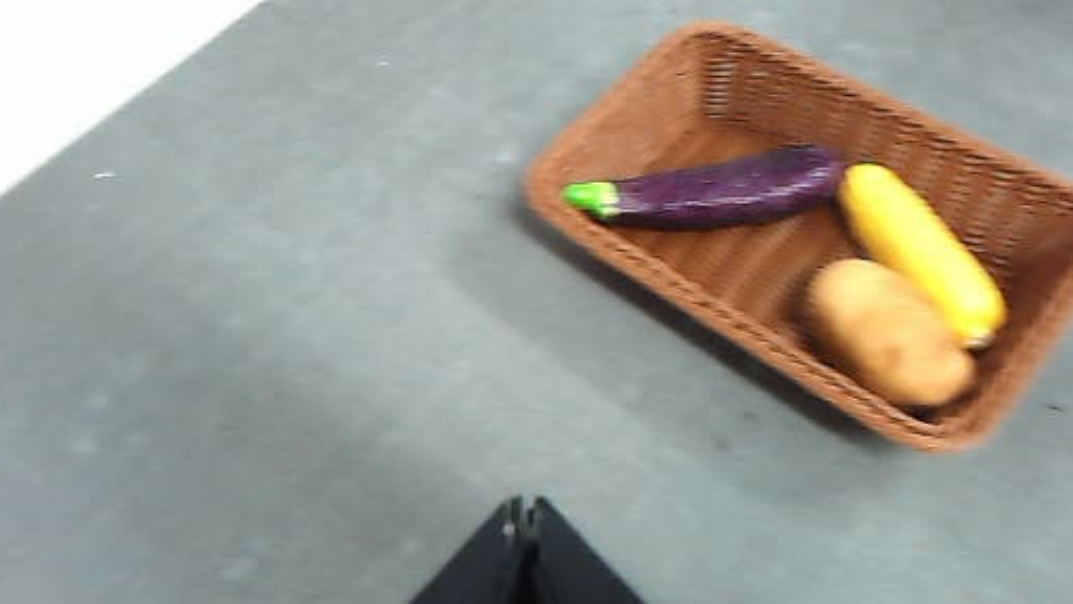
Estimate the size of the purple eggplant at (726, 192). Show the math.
Real size ≈ 15.7 cm
Edges: (591, 215), (841, 173)
Size in pixels = sqrt((841 - 591)^2 + (215 - 173)^2) = 254 px
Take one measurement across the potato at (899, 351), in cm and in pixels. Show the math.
Real size ≈ 9.7 cm
Edges: (820, 271), (947, 399)
Size in pixels = sqrt((947 - 820)^2 + (399 - 271)^2) = 180 px
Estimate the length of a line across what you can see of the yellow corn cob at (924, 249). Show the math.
Real size ≈ 3.9 cm
Edges: (901, 273), (947, 227)
Size in pixels = sqrt((947 - 901)^2 + (273 - 227)^2) = 65 px
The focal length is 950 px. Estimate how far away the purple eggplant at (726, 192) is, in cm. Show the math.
Depth = focal length * real size / size in pixels = 950 * 15.7 / 254 = 58.7 cm
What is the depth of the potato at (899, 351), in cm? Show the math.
Depth = focal length * real size / size in pixels = 950 * 9.7 / 180 = 51.2 cm
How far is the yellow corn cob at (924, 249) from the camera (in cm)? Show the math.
Depth = focal length * real size / size in pixels = 950 * 3.9 / 65 = 57.0 cm
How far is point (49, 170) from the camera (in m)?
0.72
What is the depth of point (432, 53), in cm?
75.2
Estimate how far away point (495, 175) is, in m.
0.67
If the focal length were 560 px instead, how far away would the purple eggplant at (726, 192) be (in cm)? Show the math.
Depth = focal length * real size / size in pixels = 560 * 15.7 / 254 = 34.6 cm
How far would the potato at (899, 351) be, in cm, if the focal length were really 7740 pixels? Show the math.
Depth = focal length * real size / size in pixels = 7740 * 9.7 / 180 = 417.1 cm
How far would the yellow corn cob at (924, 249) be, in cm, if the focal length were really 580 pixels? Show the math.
Depth = focal length * real size / size in pixels = 580 * 3.9 / 65 = 34.8 cm
